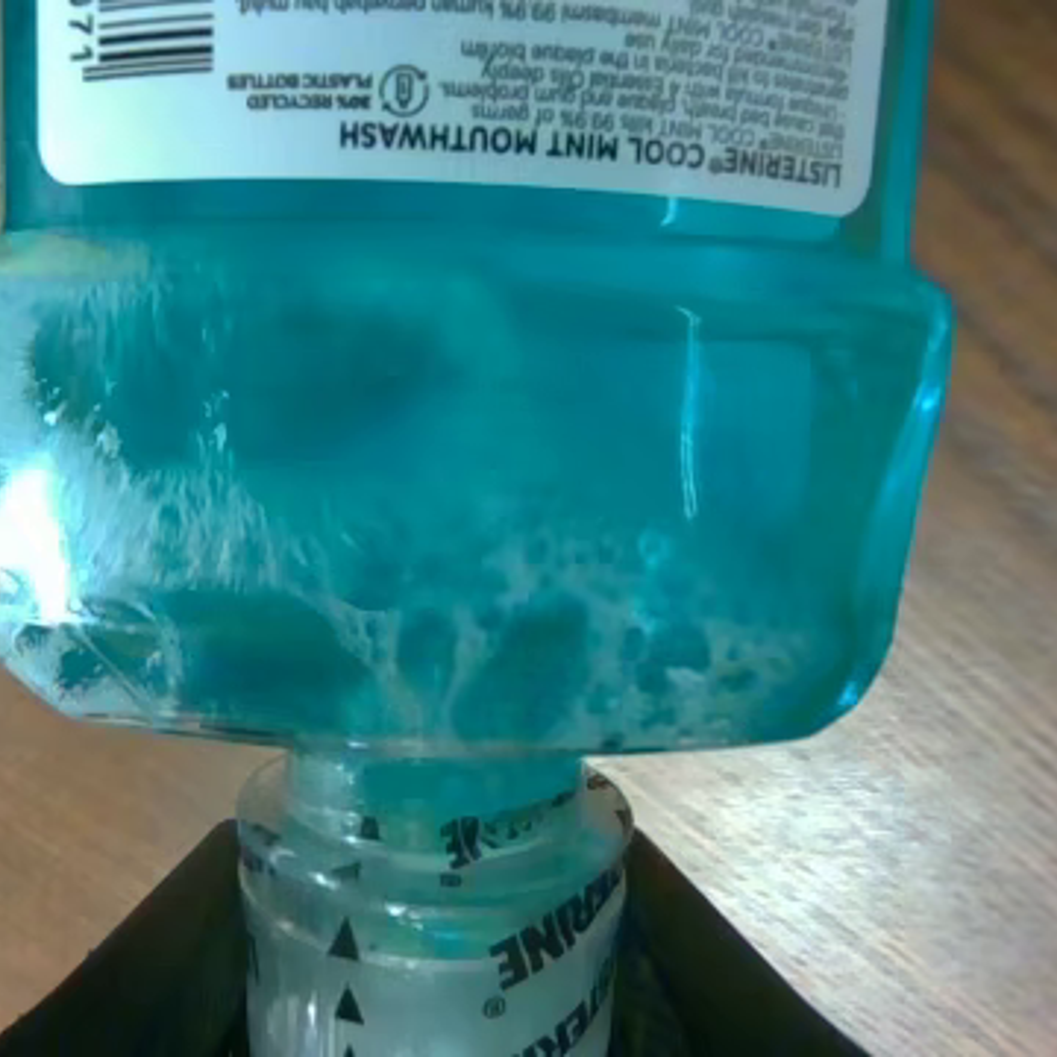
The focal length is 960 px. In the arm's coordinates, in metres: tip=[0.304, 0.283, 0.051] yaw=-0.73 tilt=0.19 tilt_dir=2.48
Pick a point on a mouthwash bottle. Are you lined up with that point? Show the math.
Mouthwash bottle: at (450, 318)
Where the gripper would land: (501, 592)
Gap right in the image ≈ 0.004 m
Gap up in the image ≈ 0.059 m
Image right, in the arm's axes = (cos(yaw), sin(yaw)) = (cos(-0.73), sin(-0.73)) = (0.745, -0.667)
Image up, in the arm's axes = (-sin(yaw), cos(yaw)) = (0.667, 0.745)
Move = gap right × image right + gap up × image up = 0.004 × (0.745, -0.667) + 0.059 × (0.667, 0.745) = (0.042, 0.041) m
New position = tip + move = (0.304, 0.283) + (0.042, 0.041) = (0.346, 0.324) m
Length of the move = √(0.042² + 0.041²) = 0.059 m
Lined up (within 0.02 m)? 0.059 ≥ 0.02, so no
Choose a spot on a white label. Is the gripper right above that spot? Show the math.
White label: at (653, 98)
Where the gripper would land: (501, 592)
Gap right in the image ≈ 0.015 m
Gap up in the image ≈ 0.071 m
Image right, in the arm's axes = (cos(yaw), sin(yaw)) = (cos(-0.73), sin(-0.73)) = (0.745, -0.667)
Image up, in the arm's axes = (-sin(yaw), cos(yaw)) = (0.667, 0.745)
Move = gap right × image right + gap up × image up = 0.015 × (0.745, -0.667) + 0.071 × (0.667, 0.745) = (0.059, 0.043) m
New position = tip + move = (0.304, 0.283) + (0.059, 0.043) = (0.363, 0.326) m
Length of the move = √(0.059² + 0.043²) = 0.073 m
Lined up (within 0.02 m)? 0.073 ≥ 0.02, so no
